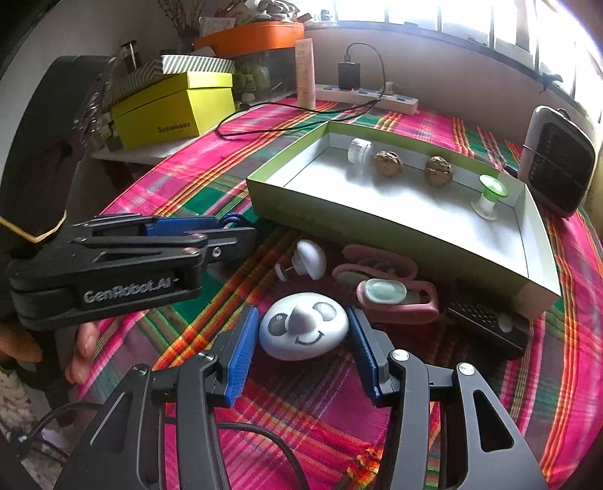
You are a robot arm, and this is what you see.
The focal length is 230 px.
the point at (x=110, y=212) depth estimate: 0.235 metres
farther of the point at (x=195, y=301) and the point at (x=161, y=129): the point at (x=161, y=129)
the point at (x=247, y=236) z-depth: 0.139 metres
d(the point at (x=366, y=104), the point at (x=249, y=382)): 0.452 metres
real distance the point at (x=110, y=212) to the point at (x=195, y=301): 0.227 metres
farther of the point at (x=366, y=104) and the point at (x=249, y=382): the point at (x=366, y=104)
